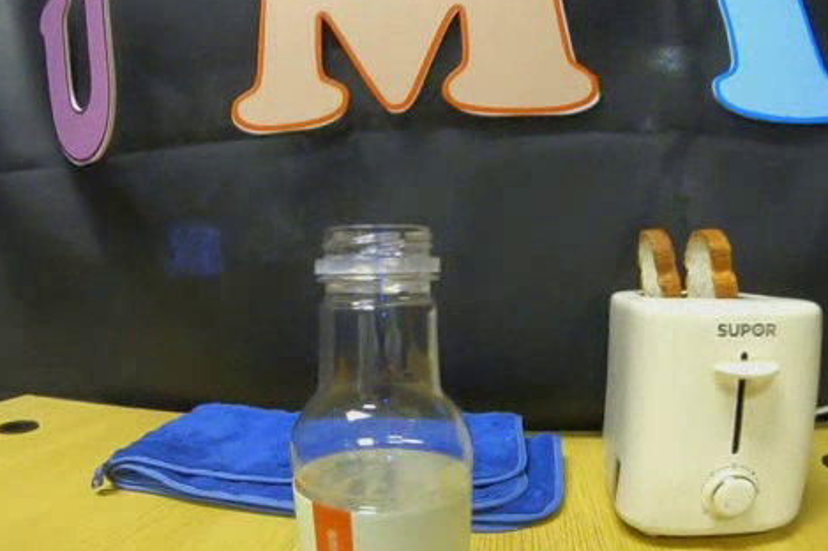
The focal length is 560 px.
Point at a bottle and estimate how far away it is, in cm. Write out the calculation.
Location: (383, 444)
Endpoints: (293, 463), (472, 463)
Span in the image = 472 - 293 = 179 px
Real span ≈ 5.6 cm
Depth = focal length * real span / span in the image = 560 * 5.6 / 179 = 17.5 cm
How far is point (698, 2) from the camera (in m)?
0.444
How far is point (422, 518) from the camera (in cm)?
16.2
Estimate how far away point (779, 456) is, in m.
0.278
